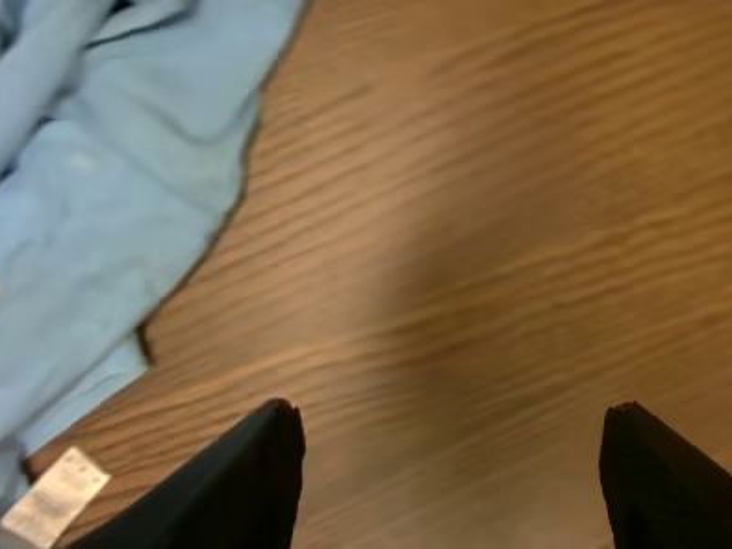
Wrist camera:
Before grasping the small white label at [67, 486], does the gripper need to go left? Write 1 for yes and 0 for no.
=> 1
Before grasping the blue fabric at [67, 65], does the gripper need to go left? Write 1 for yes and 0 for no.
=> 1
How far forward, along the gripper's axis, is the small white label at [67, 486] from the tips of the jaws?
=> around 0.15 metres
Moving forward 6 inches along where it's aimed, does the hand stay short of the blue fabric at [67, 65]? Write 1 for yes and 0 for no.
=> 1
